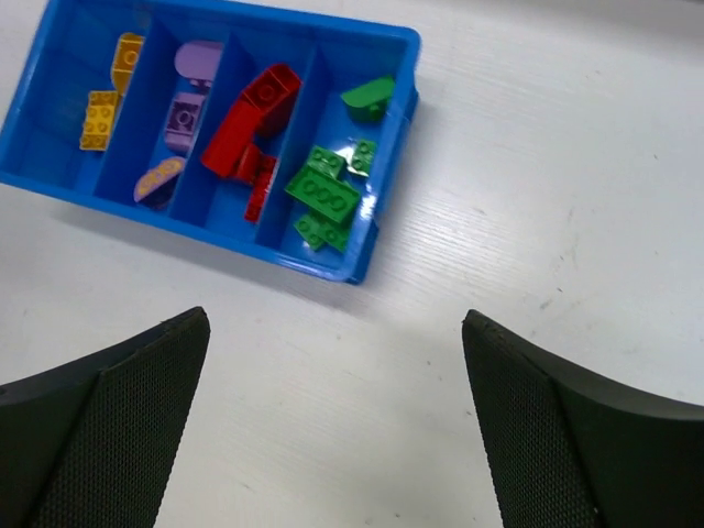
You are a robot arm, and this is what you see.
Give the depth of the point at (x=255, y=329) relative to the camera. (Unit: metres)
0.404 metres

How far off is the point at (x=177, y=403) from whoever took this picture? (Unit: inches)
4.9 inches

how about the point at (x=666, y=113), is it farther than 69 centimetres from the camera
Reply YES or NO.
NO

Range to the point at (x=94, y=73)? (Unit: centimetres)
43.8 centimetres

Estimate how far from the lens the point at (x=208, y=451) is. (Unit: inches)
15.7 inches

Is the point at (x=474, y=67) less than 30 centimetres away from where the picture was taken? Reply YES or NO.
NO

